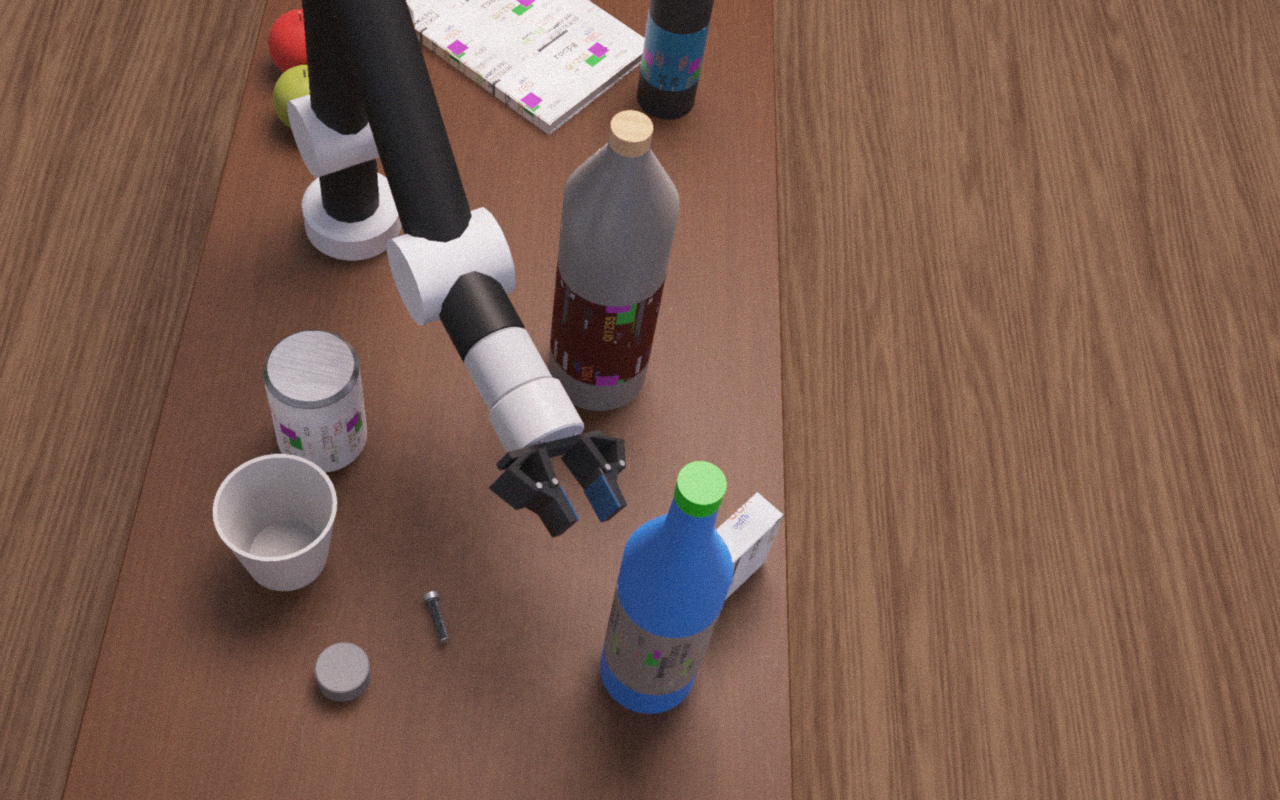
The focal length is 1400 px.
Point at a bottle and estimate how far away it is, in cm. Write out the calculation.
Position in the image: (668, 597)
Opposite edges: (618, 575), (724, 598)
Size in the image = √((724 - 618)² + (598 - 575)²) = 108 px
True size ≈ 7.3 cm
Distance = focal length × true size / size in the image = 1400 × 7.3 / 108 = 94.6 cm
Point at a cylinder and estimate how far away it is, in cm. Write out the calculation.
Position in the image: (342, 671)
Opposite edges: (338, 643), (347, 700)
Size in the image = √((347 - 338)² + (700 - 643)²) = 58 px
True size ≈ 4.4 cm
Distance = focal length × true size / size in the image = 1400 × 4.4 / 58 = 106.2 cm
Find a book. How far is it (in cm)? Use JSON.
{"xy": [532, 51], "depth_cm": 143.1}
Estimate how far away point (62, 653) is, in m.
1.922
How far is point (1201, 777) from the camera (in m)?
1.999
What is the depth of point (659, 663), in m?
0.996
